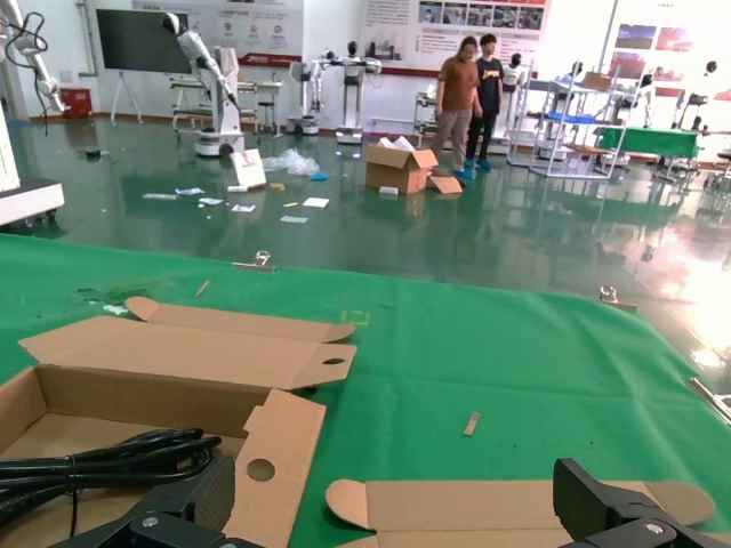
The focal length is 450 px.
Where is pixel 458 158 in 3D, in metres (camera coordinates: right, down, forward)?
(0.974, -1.278, 4.806)

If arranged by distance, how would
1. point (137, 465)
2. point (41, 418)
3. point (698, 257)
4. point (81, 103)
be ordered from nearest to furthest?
1. point (137, 465)
2. point (41, 418)
3. point (698, 257)
4. point (81, 103)

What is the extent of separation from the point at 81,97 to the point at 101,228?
399.8 cm

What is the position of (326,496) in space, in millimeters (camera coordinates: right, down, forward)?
(-32, 168, 341)

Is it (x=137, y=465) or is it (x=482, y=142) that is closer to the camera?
(x=137, y=465)

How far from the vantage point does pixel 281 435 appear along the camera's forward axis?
0.34 m

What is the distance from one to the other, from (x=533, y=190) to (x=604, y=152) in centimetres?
86.9

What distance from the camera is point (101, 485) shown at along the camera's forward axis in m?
0.33

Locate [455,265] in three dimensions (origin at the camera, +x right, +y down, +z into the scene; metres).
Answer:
(0.563, -0.075, 2.896)

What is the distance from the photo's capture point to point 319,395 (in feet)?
1.54

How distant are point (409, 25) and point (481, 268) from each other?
4328 mm

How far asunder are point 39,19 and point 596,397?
272.98 inches

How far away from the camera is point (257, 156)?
408.0cm

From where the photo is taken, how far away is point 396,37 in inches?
229.76

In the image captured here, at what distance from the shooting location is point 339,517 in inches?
12.92

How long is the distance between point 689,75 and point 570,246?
11.272 ft

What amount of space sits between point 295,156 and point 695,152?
4048 mm

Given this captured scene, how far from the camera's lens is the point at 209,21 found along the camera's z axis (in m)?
5.99

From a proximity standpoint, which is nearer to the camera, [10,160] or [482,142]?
[10,160]

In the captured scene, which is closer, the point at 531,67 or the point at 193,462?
the point at 193,462

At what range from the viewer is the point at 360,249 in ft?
10.06

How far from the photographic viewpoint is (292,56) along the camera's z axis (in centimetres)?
602.3

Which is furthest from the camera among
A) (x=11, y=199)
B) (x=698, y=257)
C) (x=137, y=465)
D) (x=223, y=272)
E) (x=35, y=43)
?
(x=35, y=43)
